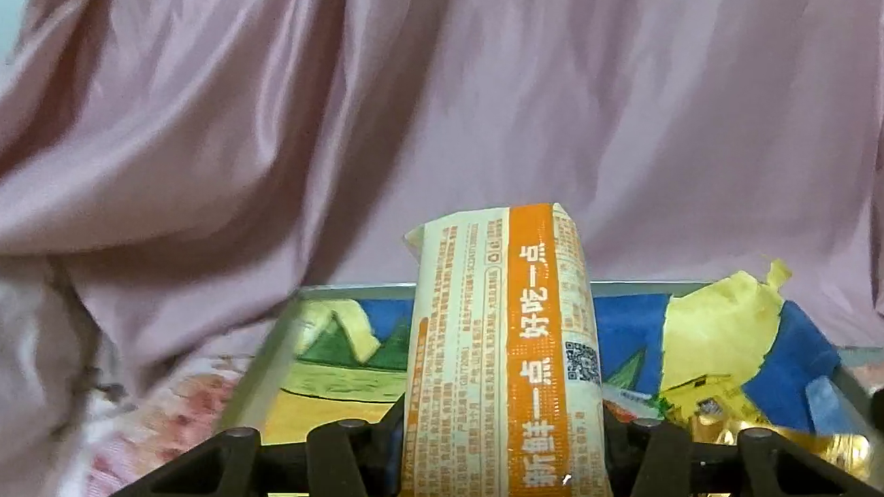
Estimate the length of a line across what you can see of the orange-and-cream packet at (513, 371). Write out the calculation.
True span ≈ 4.7 cm
Opposite edges: (409, 371), (599, 371)
Span in the image = 599 − 409 = 190 px
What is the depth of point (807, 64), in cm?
38.2
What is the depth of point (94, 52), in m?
0.316
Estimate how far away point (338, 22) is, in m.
0.332
